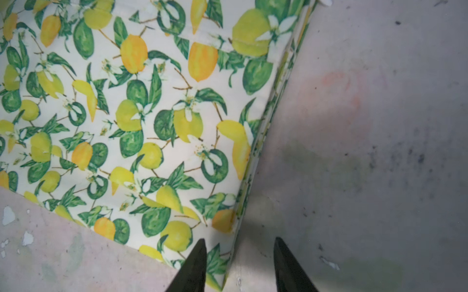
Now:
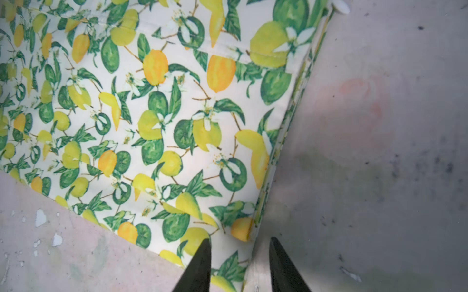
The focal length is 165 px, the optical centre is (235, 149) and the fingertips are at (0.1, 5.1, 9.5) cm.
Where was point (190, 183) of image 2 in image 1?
[170, 176]
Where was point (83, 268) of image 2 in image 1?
[57, 267]
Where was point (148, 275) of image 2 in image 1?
[127, 272]
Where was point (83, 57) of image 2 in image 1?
[54, 41]
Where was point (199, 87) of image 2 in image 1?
[180, 76]
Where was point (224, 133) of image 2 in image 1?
[206, 123]
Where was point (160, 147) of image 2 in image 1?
[139, 139]
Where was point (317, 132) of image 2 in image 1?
[299, 124]
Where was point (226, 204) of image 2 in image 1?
[207, 197]
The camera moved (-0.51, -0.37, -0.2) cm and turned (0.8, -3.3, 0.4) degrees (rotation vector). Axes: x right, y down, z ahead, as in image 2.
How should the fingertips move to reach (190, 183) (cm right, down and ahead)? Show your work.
Same point in image 1: (170, 176)
Lens distortion: small
Without the rotation = (170, 176) rotated by (-0.8, 3.3, -0.4) degrees = (181, 178)
Shift in x = 181 - 190 = -9 px, too small to triangulate
Depth ≈ 11.8 cm
Right of the camera ≈ -3.3 cm
Down from the camera ≈ 2.2 cm
From the fingertips = (right, down, depth) - fingertips = (-3.3, 2.2, 11.8) - (0.1, 5.1, 9.5) = (-3.4, -2.9, 2.3) cm
Between the fingers? no
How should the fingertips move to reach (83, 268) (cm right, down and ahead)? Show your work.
Same point in image 1: (57, 267)
Lens distortion: small
Without the rotation = (57, 267) rotated by (-0.8, 3.3, -0.4) degrees = (76, 265)
Shift in x = 76 - 83 = -7 px, too small to triangulate
Depth ≈ 16.0 cm
Right of the camera ≈ -14.9 cm
Down from the camera ≈ 10.7 cm
From the fingertips = (right, down, depth) - fingertips = (-14.9, 10.7, 16.0) - (0.1, 5.1, 9.5) = (-15.0, 5.6, 6.5) cm
Between the fingers? no
